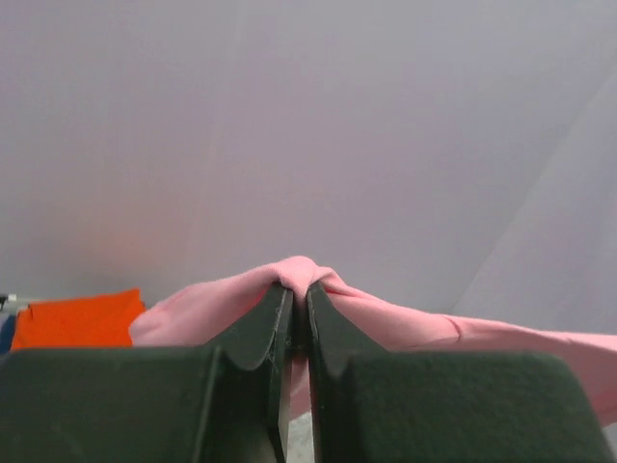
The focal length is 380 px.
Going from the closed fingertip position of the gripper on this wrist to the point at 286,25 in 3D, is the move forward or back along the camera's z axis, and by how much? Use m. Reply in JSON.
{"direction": "forward", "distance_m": 0.503}

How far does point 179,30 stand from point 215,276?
51.3 centimetres

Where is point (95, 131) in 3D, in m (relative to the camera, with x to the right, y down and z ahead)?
(-0.364, -0.183, 0.665)

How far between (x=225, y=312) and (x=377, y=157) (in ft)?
2.441

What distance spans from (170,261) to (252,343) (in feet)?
2.665

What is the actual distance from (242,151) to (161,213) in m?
0.211

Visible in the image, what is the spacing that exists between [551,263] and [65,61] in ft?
3.597

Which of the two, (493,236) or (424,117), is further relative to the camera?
(493,236)

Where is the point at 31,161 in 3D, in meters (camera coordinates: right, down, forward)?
(-0.478, -0.130, 0.663)

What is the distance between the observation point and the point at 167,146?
0.709 meters

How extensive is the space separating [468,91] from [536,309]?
558 mm

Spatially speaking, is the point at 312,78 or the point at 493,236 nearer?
the point at 312,78

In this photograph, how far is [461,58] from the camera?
0.760 metres

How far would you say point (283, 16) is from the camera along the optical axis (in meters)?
0.644

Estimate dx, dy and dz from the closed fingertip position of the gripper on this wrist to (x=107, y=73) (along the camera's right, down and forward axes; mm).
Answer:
(-321, -286, 474)

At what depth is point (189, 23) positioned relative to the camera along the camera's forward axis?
61.6 centimetres

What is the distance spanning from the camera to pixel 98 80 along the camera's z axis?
62.6 cm

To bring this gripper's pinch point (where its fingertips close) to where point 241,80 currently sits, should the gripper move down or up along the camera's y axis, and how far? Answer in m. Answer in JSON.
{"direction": "up", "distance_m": 0.297}

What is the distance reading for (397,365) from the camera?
0.033 meters

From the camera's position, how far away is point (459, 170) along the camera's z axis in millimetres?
906

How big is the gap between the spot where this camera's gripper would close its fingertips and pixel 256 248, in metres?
0.736

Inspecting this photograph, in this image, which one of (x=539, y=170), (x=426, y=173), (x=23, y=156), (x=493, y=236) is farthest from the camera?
(x=493, y=236)

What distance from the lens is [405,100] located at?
0.780 meters

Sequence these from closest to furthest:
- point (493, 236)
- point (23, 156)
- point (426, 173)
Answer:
point (23, 156), point (426, 173), point (493, 236)

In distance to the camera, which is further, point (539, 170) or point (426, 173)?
point (539, 170)

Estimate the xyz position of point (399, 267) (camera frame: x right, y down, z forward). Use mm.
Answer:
(267, 88, 1025)

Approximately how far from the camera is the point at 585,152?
877 millimetres
